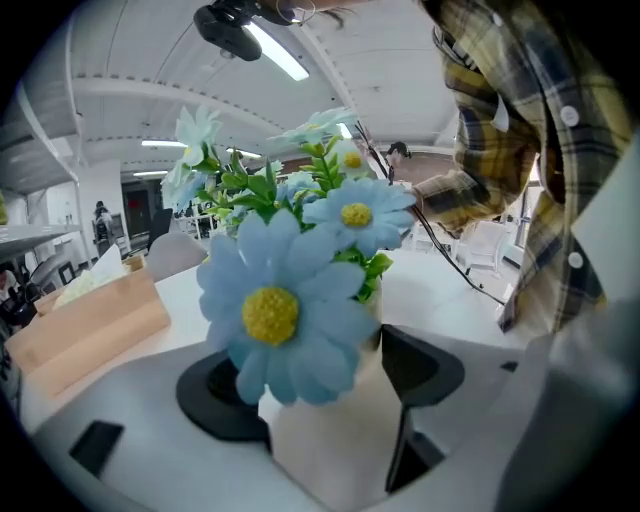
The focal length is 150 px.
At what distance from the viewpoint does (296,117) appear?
265.2 cm

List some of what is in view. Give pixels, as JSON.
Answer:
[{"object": "cream flower pot", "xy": [330, 435]}]

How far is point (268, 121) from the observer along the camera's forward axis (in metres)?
2.696
